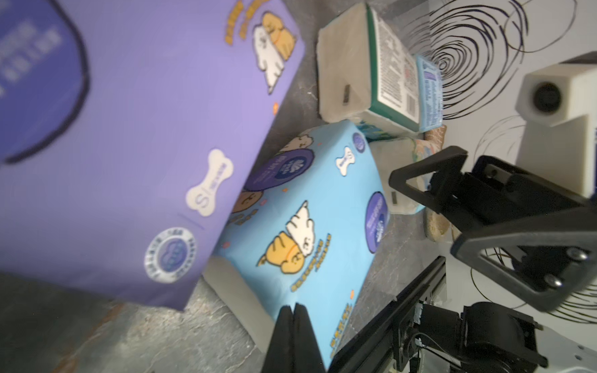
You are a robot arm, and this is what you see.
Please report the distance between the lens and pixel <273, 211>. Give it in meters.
around 0.108 meters
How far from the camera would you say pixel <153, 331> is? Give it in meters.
around 0.115 meters
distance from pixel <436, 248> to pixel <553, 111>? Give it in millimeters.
around 497 millimeters
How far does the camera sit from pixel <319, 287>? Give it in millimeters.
around 121 millimeters
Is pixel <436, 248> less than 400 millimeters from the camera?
no
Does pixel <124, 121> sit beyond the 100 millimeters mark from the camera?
no
